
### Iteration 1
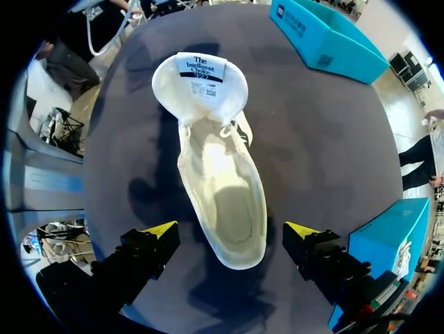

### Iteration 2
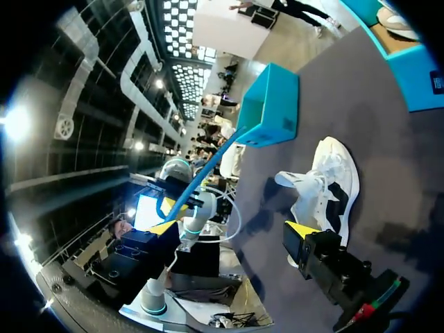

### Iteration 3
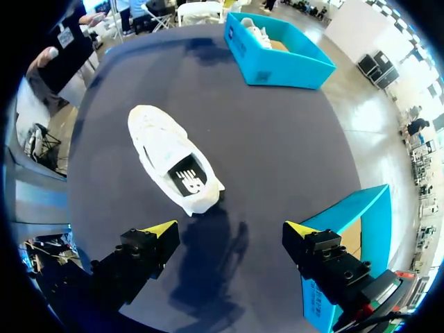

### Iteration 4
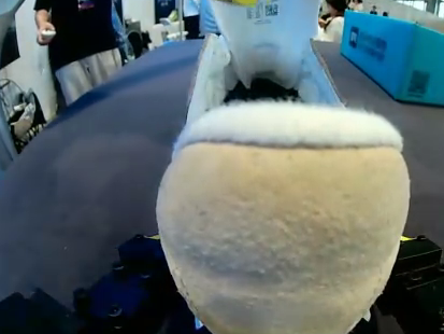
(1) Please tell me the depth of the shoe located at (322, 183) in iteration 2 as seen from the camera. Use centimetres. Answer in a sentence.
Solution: The shoe located at (322, 183) in iteration 2 sits 23 cm from the camera.
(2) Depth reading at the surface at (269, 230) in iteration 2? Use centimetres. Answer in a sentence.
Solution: The depth of the surface at (269, 230) in iteration 2 is 53 cm.
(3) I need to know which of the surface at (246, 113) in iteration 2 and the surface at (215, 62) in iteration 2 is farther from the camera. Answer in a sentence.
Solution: Measured from the camera, the farther of the surface at (246, 113) in iteration 2 and the surface at (215, 62) in iteration 2 is the surface at (215, 62) in iteration 2.
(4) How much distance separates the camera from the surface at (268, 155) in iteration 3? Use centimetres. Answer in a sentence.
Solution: Seen from the camera, the surface at (268, 155) in iteration 3 lies at a depth of 34 cm.
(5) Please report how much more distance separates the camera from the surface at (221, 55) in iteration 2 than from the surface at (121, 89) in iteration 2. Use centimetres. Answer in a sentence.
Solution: With the surface at (121, 89) in iteration 2 set to zero depth, the surface at (221, 55) in iteration 2 sits at 165 cm.
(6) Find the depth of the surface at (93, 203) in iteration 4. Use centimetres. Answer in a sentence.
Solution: Looking through the camera, the surface at (93, 203) in iteration 4 is about 19 cm away.
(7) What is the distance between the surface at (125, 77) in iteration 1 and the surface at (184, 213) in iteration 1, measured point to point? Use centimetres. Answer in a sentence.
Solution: In the real scene, the surface at (125, 77) in iteration 1 and the surface at (184, 213) in iteration 1 are separated by 42 cm, point to point.
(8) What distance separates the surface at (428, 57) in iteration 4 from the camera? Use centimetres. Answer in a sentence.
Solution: The distance between the lens and the surface at (428, 57) in iteration 4 is 22 cm.
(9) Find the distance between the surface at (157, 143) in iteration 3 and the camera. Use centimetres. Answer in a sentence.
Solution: From the lens, the surface at (157, 143) in iteration 3 is about 22 cm away.
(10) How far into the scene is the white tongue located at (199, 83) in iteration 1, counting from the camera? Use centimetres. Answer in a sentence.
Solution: Along the camera's viewing axis, the white tongue located at (199, 83) in iteration 1 is 11 cm out.
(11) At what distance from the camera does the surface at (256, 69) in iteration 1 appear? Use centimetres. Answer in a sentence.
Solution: The distance from the camera to the surface at (256, 69) in iteration 1 is 27 cm.
